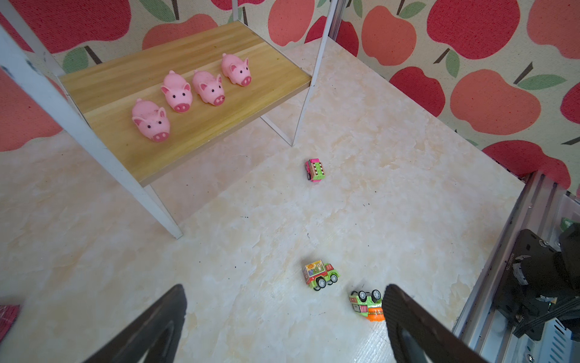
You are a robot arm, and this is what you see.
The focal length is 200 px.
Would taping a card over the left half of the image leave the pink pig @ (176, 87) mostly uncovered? no
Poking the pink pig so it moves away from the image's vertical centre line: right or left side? right
